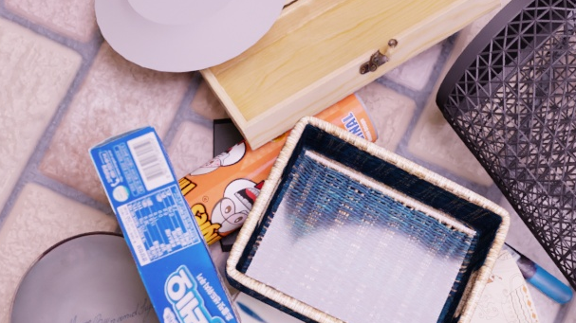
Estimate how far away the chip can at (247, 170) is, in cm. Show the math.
Edges: (193, 214), (363, 104)
Physical size across the view ≈ 17.7 cm
Apparent size = √((363 - 193)² + (214 - 104)²) = 202 px
Focal length ≈ 870 px
Distance = focal length · physical size / apparent size = 870 · 17.7 / 202 = 76.2 cm
